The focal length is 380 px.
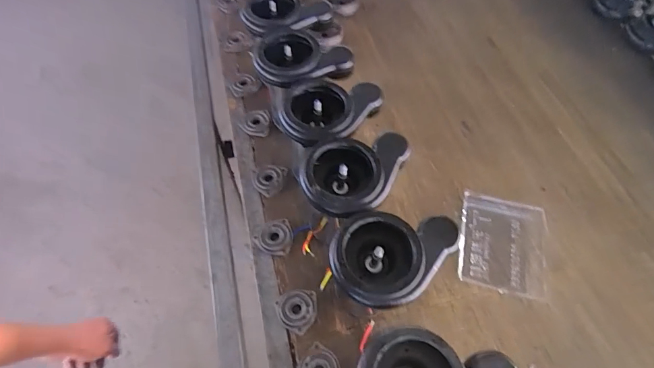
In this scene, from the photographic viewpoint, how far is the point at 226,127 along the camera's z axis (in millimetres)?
1538

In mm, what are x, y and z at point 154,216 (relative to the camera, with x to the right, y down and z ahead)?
(-761, 141, 1688)

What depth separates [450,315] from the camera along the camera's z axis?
60.5cm

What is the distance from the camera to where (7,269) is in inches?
63.63

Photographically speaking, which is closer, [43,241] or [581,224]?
[581,224]

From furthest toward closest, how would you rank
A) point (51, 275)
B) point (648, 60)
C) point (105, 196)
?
1. point (105, 196)
2. point (51, 275)
3. point (648, 60)

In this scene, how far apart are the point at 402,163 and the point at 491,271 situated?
271 mm

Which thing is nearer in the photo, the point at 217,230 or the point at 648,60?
the point at 217,230

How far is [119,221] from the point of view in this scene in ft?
5.56

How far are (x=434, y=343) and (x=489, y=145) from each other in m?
0.49

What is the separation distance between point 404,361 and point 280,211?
0.36 m

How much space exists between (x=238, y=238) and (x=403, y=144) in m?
0.98

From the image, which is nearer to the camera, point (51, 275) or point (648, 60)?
point (648, 60)

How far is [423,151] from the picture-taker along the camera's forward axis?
0.78 m

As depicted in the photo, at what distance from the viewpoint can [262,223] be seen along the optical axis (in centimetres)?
70.1

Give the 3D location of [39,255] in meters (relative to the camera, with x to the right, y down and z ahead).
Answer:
(-1.238, 0.306, 1.650)

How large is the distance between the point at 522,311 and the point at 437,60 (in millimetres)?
593

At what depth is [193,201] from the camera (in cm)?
172.0

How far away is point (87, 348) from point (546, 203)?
0.83 metres

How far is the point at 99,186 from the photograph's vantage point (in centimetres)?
179.7

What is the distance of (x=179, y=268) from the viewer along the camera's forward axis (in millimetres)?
1579

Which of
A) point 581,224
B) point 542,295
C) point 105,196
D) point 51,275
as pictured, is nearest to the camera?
point 542,295

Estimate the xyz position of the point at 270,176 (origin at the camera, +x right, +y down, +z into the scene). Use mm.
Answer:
(-109, -15, 742)
